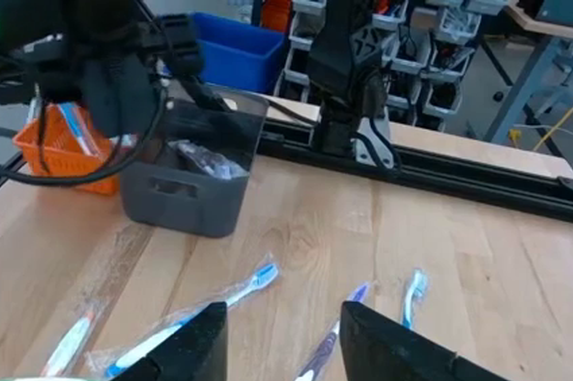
With respect to the orange basket near (69, 162), the grey bin near (177, 199) is positioned to the right in the frame.
The orange basket near (69, 162) reaches the blue-bristled toothbrush near (417, 288) after moving, by the camera's directions, 36.0 cm to the right, 13.2 cm down and 2.1 cm back.
In image terms, the vertical direction the grey bin near (177, 199) must move to reach the blue-bristled toothbrush near (417, 288) is down.
